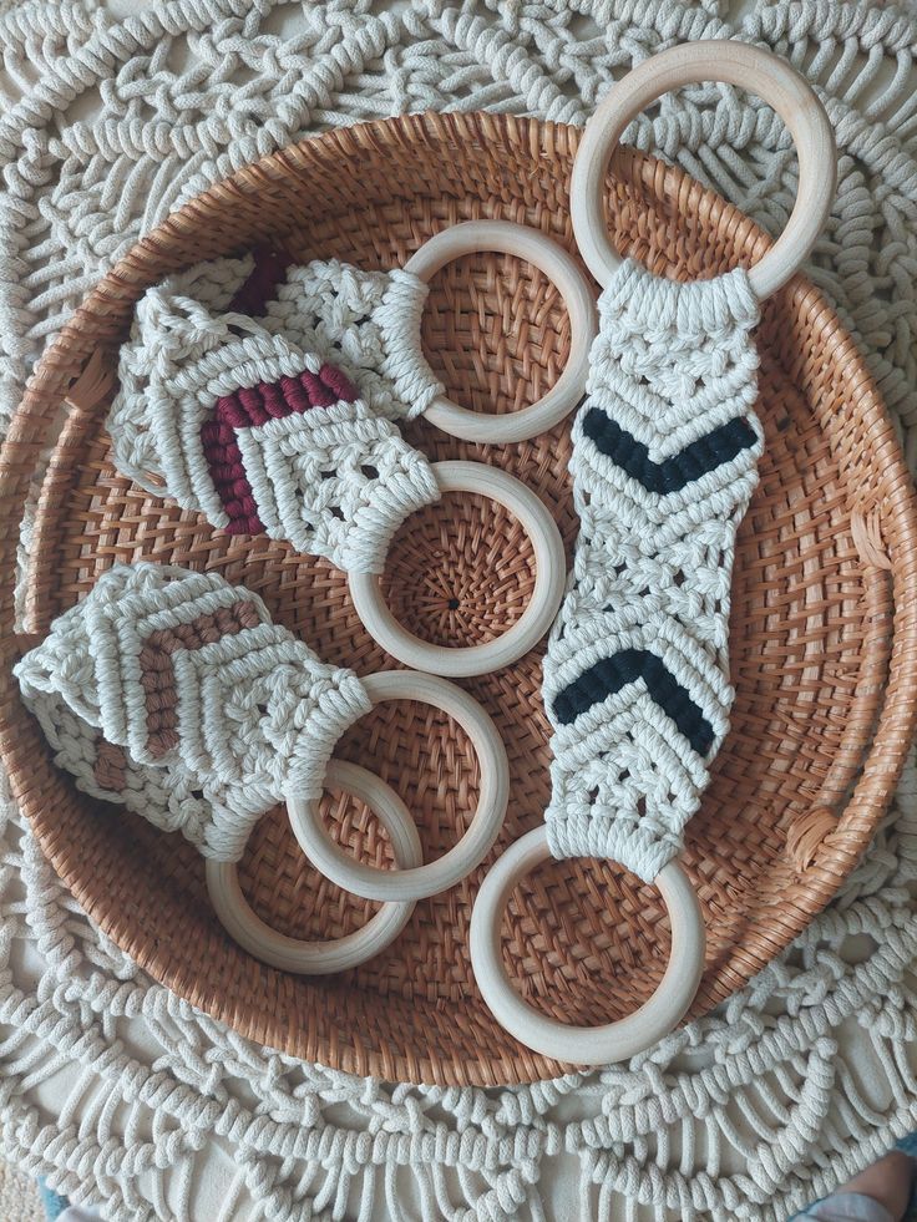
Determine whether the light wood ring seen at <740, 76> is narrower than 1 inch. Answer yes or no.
no
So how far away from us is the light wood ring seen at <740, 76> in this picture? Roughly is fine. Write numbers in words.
seventeen inches
